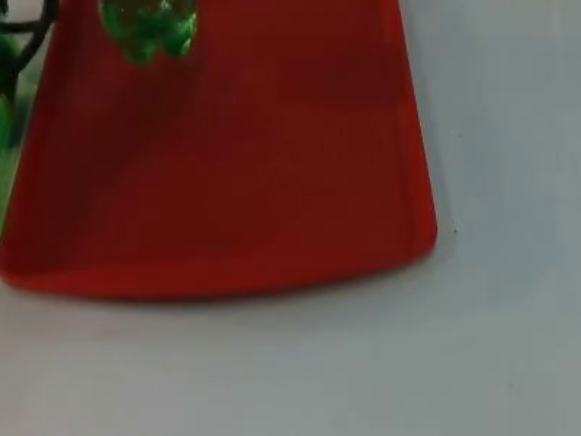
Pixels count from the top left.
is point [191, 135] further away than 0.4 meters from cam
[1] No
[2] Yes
[2]
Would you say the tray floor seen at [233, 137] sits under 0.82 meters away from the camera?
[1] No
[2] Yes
[2]
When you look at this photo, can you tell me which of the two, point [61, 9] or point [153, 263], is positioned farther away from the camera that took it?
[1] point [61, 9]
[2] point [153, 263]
[1]
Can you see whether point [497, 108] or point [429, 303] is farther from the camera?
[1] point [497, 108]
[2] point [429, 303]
[1]
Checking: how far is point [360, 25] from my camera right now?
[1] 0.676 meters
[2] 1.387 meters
[1]
